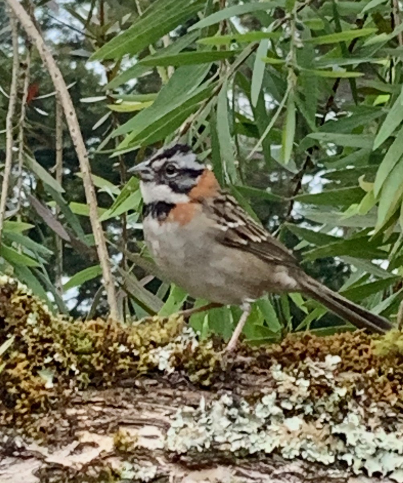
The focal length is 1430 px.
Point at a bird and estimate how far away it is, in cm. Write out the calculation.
Location: (223, 244)
Endpoints: (128, 170), (383, 333)
Size in pixels = sqrt((383 - 128)^2 + (333 - 170)^2) = 303 px
Physical size: about 15.0 cm
Distance from the camera = focal length * physical size / size in pixels = 1430 * 15.0 / 303 = 70.8 cm
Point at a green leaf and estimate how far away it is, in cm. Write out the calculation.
Location: (226, 135)
Endpoints: (224, 81), (231, 182)
Size in pixels = sqrt((231 - 224)^2 + (182 - 81)^2) = 101 px
Physical size: about 4.6 cm
Distance from the camera = focal length * physical size / size in pixels = 1430 * 4.6 / 101 = 65.1 cm
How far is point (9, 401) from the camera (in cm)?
53.1
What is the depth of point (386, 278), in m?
0.672
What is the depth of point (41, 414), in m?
0.529
